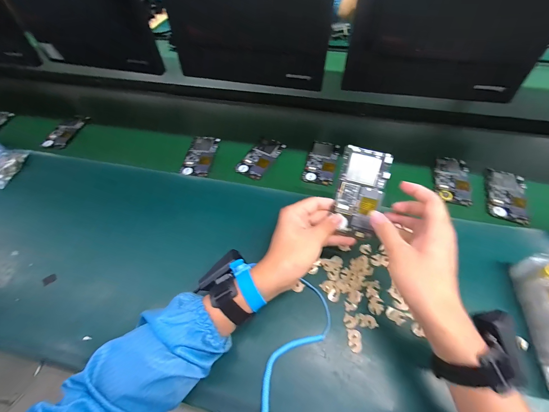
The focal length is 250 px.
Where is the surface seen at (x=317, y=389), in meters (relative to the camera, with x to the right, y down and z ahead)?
(0.057, 0.243, 0.337)

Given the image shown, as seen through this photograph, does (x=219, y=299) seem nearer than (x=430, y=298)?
No

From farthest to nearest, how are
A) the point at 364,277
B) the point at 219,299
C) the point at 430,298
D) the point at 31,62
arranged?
the point at 31,62 → the point at 364,277 → the point at 219,299 → the point at 430,298

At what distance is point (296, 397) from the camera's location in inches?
13.14

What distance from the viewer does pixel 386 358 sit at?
35.5 cm

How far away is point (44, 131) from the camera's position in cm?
71.2

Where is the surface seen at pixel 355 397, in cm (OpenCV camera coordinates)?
(10.5, 24.7, 32.7)

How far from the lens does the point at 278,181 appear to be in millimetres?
521

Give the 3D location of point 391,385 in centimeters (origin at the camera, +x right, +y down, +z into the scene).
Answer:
(15.6, 23.9, 33.9)

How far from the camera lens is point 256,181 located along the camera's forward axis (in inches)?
21.16

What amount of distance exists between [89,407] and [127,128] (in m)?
0.735

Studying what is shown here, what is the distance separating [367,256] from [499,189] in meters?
0.320

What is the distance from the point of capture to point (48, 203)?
642 millimetres

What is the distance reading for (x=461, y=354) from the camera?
0.245 m

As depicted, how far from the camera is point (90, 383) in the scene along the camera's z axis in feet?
0.912

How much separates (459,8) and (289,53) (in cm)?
32.5

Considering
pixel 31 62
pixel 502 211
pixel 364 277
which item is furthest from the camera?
pixel 31 62

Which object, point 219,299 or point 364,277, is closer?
point 219,299

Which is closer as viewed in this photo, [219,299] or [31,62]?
[219,299]

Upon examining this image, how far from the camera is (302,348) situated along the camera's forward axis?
359mm

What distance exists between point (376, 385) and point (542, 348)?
0.226 m

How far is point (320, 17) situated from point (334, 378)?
2.121 ft

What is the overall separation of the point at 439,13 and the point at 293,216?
0.492m
